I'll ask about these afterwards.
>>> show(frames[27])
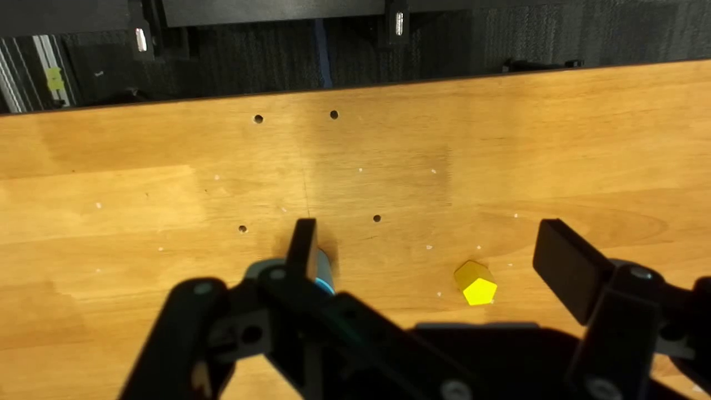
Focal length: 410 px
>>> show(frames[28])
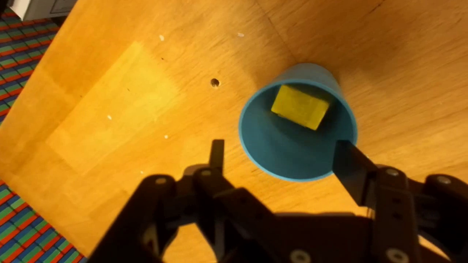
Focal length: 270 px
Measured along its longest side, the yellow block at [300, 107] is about 3.7 cm.
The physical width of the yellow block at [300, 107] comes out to 2.3 cm.
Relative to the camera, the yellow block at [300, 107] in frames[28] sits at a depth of 19.4 cm.
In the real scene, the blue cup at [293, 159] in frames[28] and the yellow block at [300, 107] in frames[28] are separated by 3.9 cm, point to point.
